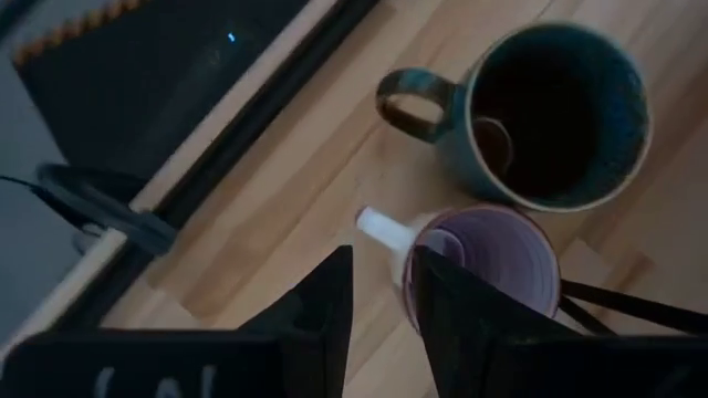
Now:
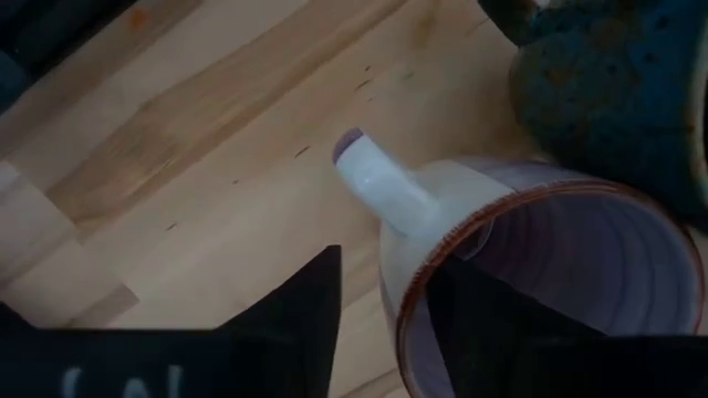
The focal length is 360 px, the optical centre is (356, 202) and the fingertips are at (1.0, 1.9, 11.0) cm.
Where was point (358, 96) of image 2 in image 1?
[357, 193]
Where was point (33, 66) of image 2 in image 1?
[178, 226]
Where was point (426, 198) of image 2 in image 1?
[403, 227]
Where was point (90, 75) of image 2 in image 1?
[203, 223]
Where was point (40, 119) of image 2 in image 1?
[177, 257]
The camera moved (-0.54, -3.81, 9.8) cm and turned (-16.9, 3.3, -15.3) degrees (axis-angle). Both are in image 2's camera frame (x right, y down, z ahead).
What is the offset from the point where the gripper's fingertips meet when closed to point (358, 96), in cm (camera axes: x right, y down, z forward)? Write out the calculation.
In image 1: (357, 193)
Lens distortion: small, but the shift is too small to rely on once the turn is undone
Estimated depth ≈ 17.0 cm
Right of the camera = (x - centre x) · depth / focal length = (358 - 356) · 17.0 / 360 = 0.1 cm
Down from the camera = (y - centre y) · depth / focal length = (96 - 202) · 17.0 / 360 = -5.0 cm
From the fingertips = (right, down, depth) - fingertips = (0.1, -5.0, 17.0) - (1.0, 1.9, 11.0) = (-0.9, -6.9, 6.0) cm
Would closing now pinch that exact spot? no
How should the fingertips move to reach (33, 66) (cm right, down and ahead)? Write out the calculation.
In image 1: (178, 226)
Lens distortion: small
With the camera's turn undone = (178, 226) rotated by (16.9, -3.3, 15.3) degrees = (157, 63)
Parallax in x = 157 - 33 = 124 px
Pixels from centre = 157 - 356 = -199 px
Depth = (focal length · move right - pixels from centre · move ahead) / parallax = (360 · (-0.54) - (-199) · 9.8) / 124 = (-194.4 - (-1950.2)) / 124 = 1755.8 / 124 = 14.2 cm
Right of the camera ≈ -12.9 cm
Down from the camera ≈ -5.4 cm
From the fingertips = (right, down, depth) - fingertips = (-12.9, -5.4, 14.2) - (1.0, 1.9, 11.0) = (-13.9, -7.3, 3.2) cm
Would closing now pinch that exact spot? no
